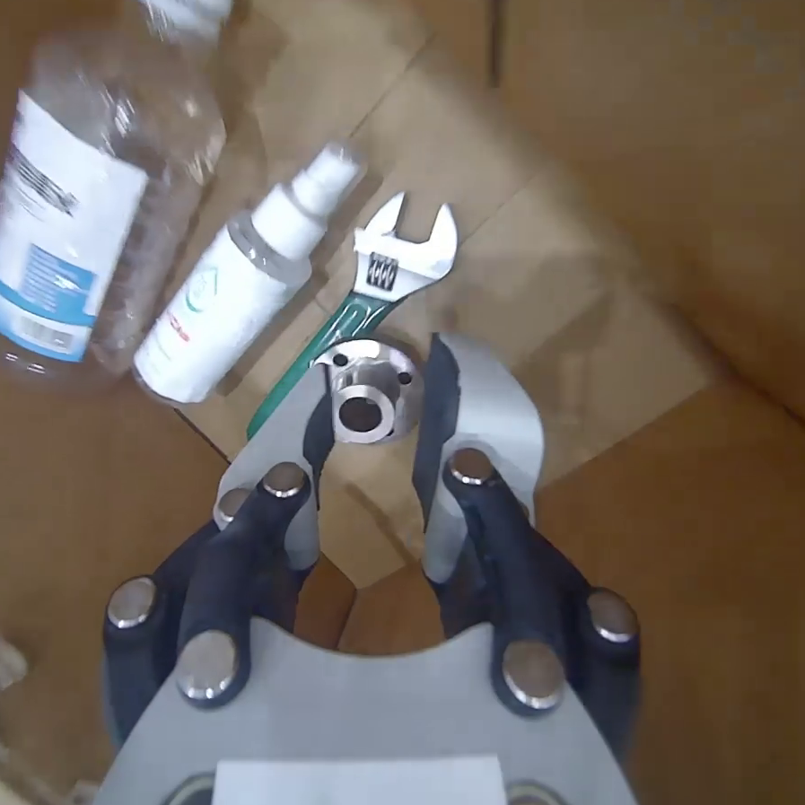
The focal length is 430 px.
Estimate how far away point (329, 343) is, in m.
0.195
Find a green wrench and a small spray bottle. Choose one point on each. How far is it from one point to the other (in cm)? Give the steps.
Green wrench: at (397, 261), depth ~ 17.7 cm
Small spray bottle: at (231, 293), depth ~ 17.1 cm
Difference in the image plane ~ 6.7 cm
Depth difference = 17.7 - 17.1 = 0.6 cm
Total distance = sqrt(difference in the image plane**2 + depth difference**2) = sqrt(6.7**2 + 0.6**2) = 6.7 cm
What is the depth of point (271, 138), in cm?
18.1
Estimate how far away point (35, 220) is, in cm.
14.8
